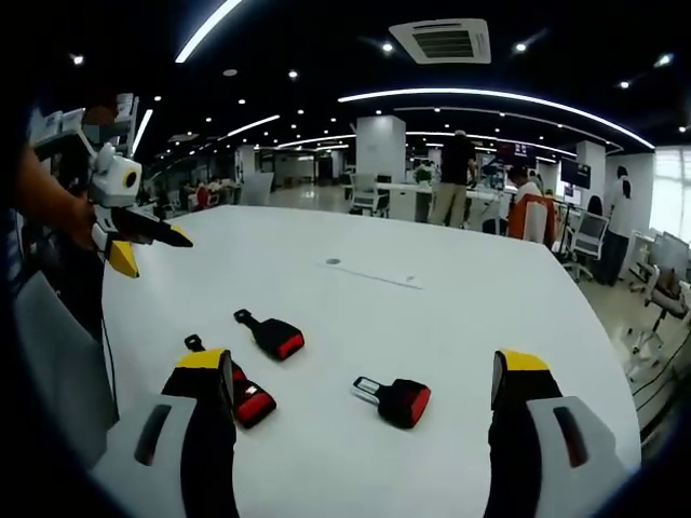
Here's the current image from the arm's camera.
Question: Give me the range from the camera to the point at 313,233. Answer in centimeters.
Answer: I'd estimate 88.9 cm.

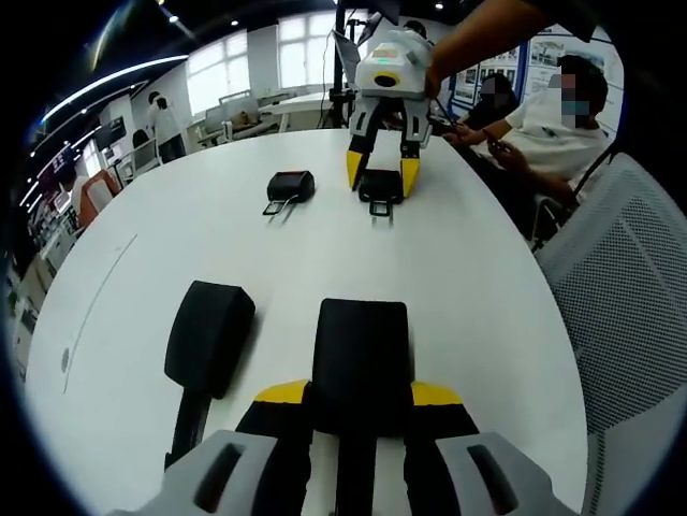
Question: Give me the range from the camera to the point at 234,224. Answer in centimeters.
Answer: I'd estimate 23.1 cm.

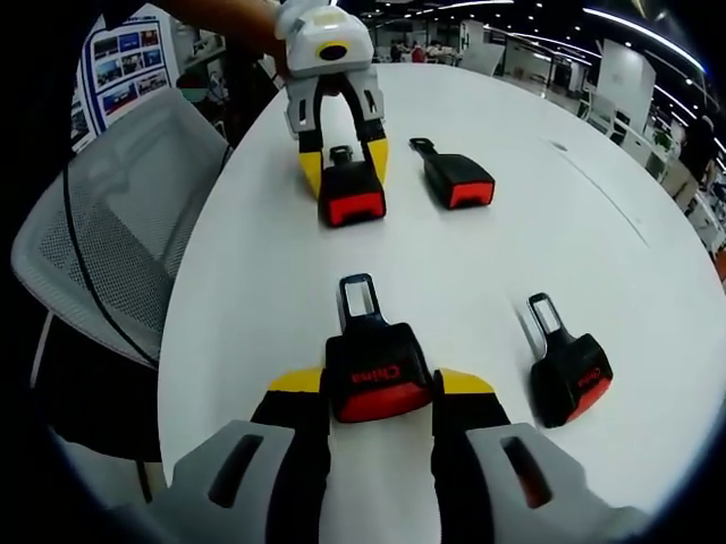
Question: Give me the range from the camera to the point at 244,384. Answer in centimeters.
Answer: I'd estimate 13.0 cm.

